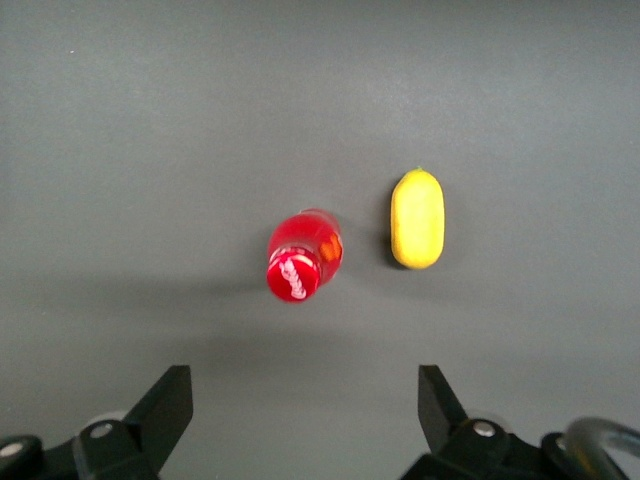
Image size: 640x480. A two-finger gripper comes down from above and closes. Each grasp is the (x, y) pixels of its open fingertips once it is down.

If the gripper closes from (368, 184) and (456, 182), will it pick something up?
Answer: Yes

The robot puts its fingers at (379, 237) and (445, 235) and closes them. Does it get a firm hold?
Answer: Yes

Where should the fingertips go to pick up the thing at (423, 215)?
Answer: [[377, 218], [446, 215]]

